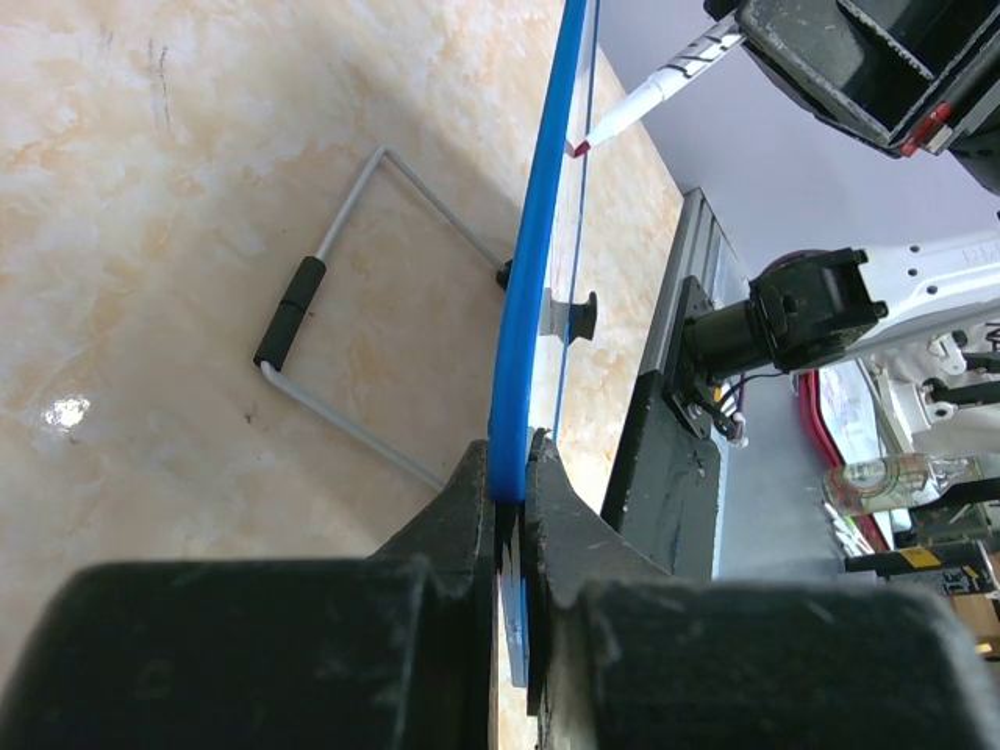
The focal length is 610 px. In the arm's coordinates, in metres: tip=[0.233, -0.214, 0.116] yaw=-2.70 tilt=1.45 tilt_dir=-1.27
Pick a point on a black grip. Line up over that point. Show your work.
Black grip: at (303, 285)
Going straight down, the gripper lands at: (284, 532)
Error right in the picture ≈ -0.015 m (as if seen from straight overhead; perspective puts the point's pixel right of the landing spot)
Error up in the picture ≈ 0.097 m
Picture right, in the arm's axes = (cos(yaw), sin(yaw)) = (cos(-2.70), sin(-2.70)) = (-0.904, -0.427)
Picture up, in the arm's axes = (-sin(yaw), cos(yaw)) = (0.427, -0.904)
Move = error right × picture right + error up × picture up = -0.015 × (-0.904, -0.427) + 0.097 × (0.427, -0.904) = (0.055, -0.081) m
Goal = tip + move = (0.233, -0.214) + (0.055, -0.081) = (0.288, -0.295) m
Distance to move = √(0.055² + (-0.081)²) = 0.098 m
Already lined up (within 0.02 m)? 0.098 ≥ 0.02, so no
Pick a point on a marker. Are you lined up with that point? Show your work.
Marker: at (724, 38)
Going straight down, the gripper lands at: (284, 532)
Error right in the picture ≈ 0.031 m
Error up in the picture ≈ 0.138 m
Picture right, in the arm's axes = (cos(yaw), sin(yaw)) = (cos(-2.70), sin(-2.70)) = (-0.904, -0.427)
Picture up, in the arm's axes = (-sin(yaw), cos(yaw)) = (0.427, -0.904)
Move = error right × picture right + error up × picture up = 0.031 × (-0.904, -0.427) + 0.138 × (0.427, -0.904) = (0.031, -0.138) m
Goal = tip + move = (0.233, -0.214) + (0.031, -0.138) = (0.264, -0.352) m
Distance to move = √(0.031² + (-0.138)²) = 0.141 m
Lined up (within 0.02 m)? 0.141 ≥ 0.02, so no
